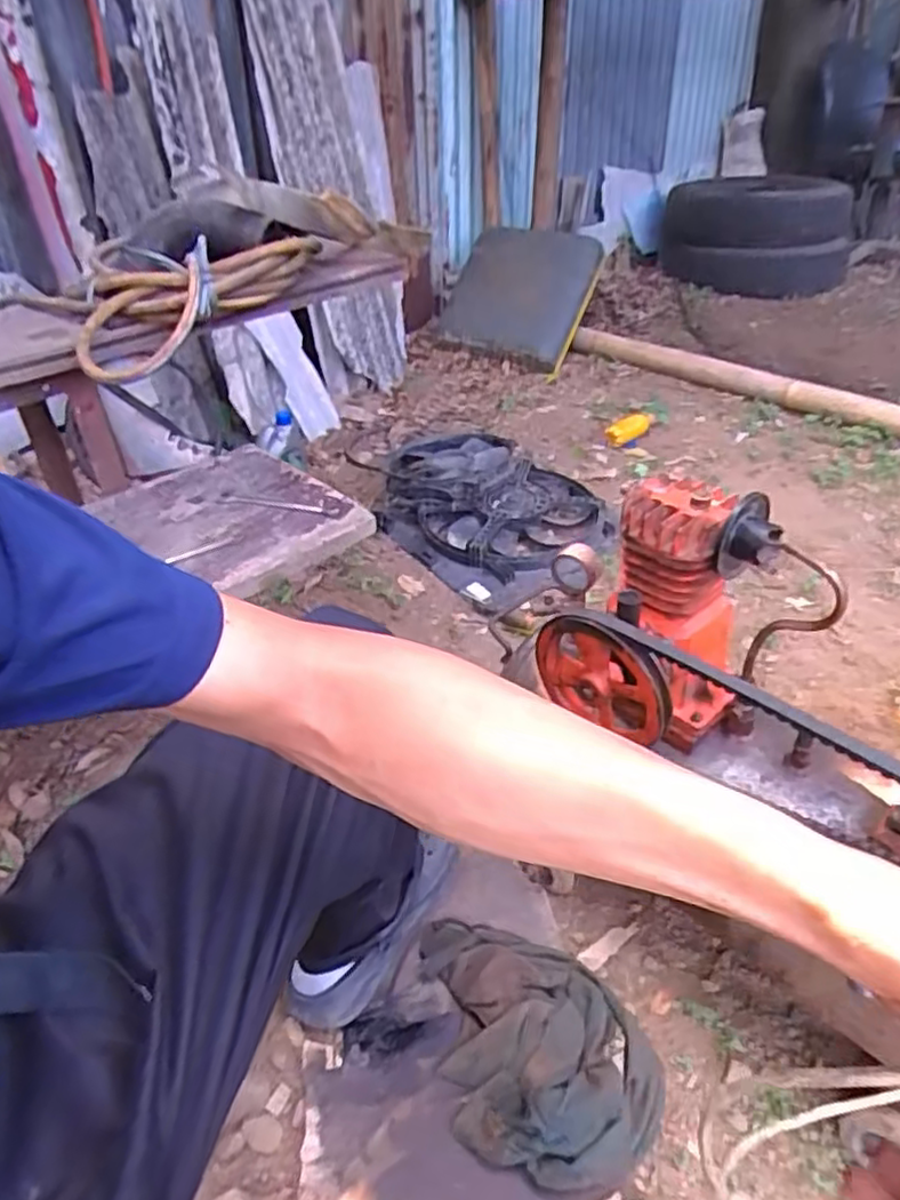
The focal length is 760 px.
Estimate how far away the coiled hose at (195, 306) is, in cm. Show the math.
Edge pixels: (84, 323), (323, 249)
Actual size ≈ 30.1 cm
Apparent size = √((323 − 84)² + (323 − 249)²) = 250 px
Distance = focal length × actual size / apparent size = 760 × 30.1 / 250 = 91.5 cm
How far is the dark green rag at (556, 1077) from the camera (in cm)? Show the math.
Edge pixels: (542, 945), (542, 1191)
Actual size ≈ 26.5 cm
Apparent size = 1191 − 945 = 246 px
Distance = focal length × actual size / apparent size = 760 × 26.5 / 246 = 81.9 cm
